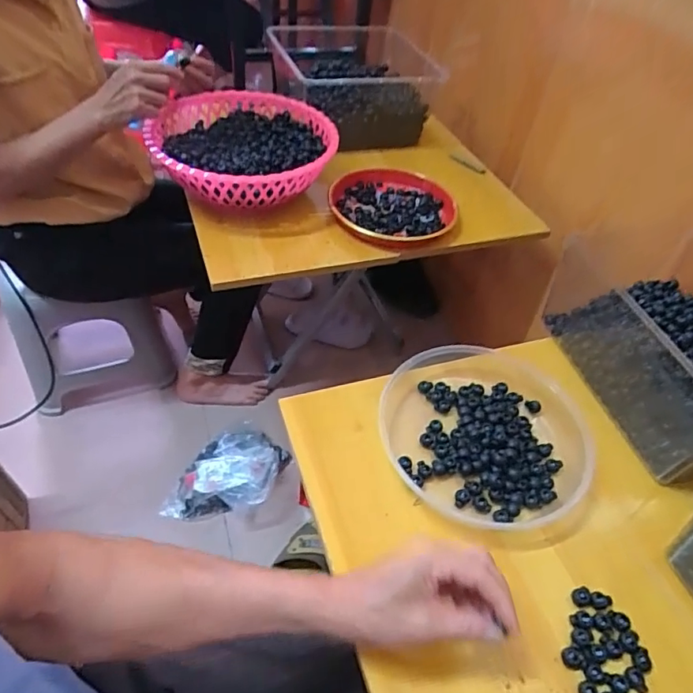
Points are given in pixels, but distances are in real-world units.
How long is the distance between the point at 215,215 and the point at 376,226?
0.28m

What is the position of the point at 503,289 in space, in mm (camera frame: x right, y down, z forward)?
(419, -153, 1367)

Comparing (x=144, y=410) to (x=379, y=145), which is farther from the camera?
(x=144, y=410)

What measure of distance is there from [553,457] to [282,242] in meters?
0.52

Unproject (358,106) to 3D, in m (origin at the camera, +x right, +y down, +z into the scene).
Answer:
(0.024, -0.475, 1.010)

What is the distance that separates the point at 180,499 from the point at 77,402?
38.6 cm

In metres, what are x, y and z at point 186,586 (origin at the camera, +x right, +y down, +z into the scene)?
(-0.118, 0.177, 0.377)

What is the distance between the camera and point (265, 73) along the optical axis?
2.19 metres

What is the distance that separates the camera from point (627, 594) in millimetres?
478

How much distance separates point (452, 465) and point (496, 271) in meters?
0.91

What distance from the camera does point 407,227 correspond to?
85.2 cm

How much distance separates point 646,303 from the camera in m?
0.69

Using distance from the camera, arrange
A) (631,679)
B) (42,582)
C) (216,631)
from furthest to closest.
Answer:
(631,679)
(216,631)
(42,582)

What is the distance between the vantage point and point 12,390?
111.7 centimetres

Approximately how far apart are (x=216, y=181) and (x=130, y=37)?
1289 millimetres

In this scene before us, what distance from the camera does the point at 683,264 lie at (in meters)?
0.74

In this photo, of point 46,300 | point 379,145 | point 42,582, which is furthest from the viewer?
point 379,145

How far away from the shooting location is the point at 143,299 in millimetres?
998

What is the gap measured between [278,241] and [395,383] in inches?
13.74

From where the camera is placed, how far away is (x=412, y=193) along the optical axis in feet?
3.04

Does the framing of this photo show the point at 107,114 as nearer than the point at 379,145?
Yes

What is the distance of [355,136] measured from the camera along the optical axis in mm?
1065

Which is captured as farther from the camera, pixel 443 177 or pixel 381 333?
pixel 381 333
